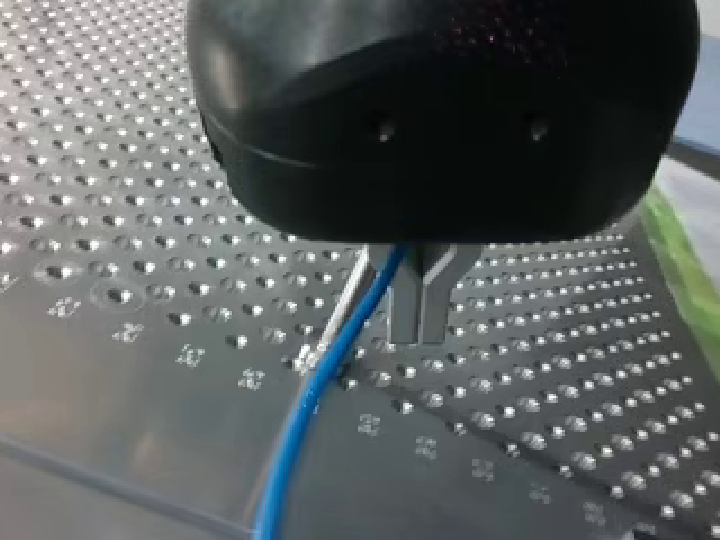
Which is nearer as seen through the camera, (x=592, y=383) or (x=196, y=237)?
(x=196, y=237)

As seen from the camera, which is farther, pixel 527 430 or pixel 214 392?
pixel 527 430

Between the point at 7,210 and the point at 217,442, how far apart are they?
0.12 metres

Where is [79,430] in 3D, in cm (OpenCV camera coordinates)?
(-7.1, 4.1, 17.4)

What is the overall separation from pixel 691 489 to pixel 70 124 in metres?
0.29

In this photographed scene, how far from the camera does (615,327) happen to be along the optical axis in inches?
13.65

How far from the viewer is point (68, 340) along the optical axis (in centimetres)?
19.8

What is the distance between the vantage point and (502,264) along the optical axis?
35.8cm

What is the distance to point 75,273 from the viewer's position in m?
0.22

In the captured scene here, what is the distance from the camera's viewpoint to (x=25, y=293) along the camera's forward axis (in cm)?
20.8

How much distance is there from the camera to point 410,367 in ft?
0.82

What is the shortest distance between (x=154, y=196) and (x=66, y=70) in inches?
4.60

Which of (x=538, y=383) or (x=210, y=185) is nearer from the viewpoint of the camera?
(x=538, y=383)

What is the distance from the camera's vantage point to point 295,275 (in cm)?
27.4

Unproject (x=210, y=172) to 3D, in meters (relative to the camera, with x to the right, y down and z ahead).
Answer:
(-0.069, -0.045, 0.318)

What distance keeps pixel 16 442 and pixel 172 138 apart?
19.9 centimetres

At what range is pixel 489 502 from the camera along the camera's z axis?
8.17 inches

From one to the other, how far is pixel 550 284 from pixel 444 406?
0.472ft

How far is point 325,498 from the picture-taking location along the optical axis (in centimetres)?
18.5

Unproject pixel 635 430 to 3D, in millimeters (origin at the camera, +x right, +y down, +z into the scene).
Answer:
(111, 65, 274)

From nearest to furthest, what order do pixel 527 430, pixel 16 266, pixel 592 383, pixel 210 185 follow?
pixel 16 266 → pixel 527 430 → pixel 592 383 → pixel 210 185

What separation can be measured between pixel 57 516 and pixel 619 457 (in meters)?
0.19

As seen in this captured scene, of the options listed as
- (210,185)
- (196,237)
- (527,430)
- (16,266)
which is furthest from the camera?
(210,185)
